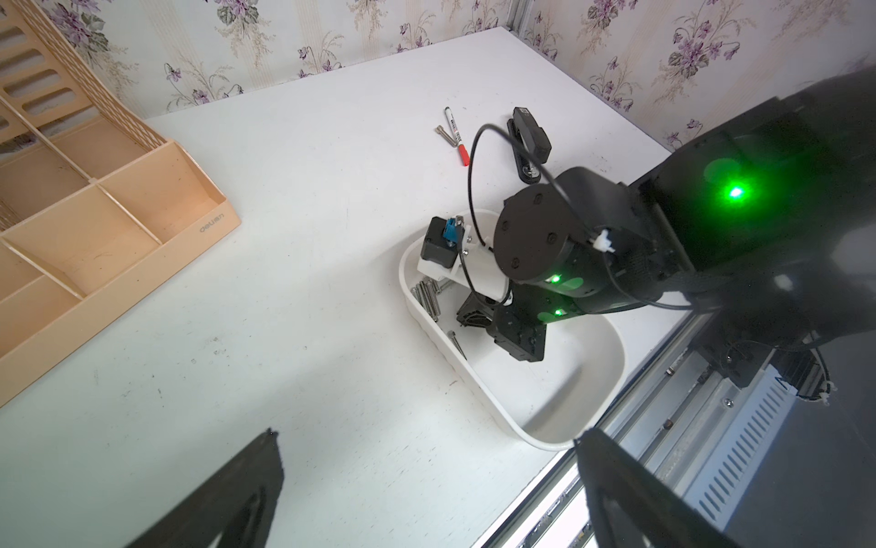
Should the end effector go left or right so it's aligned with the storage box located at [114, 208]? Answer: It's left for the storage box located at [114, 208].
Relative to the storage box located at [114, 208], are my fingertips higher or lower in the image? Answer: In the image, the fingertips appear lower than the storage box located at [114, 208].
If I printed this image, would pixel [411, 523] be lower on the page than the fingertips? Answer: Yes.
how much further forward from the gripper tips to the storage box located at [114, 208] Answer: 25.8 cm more.
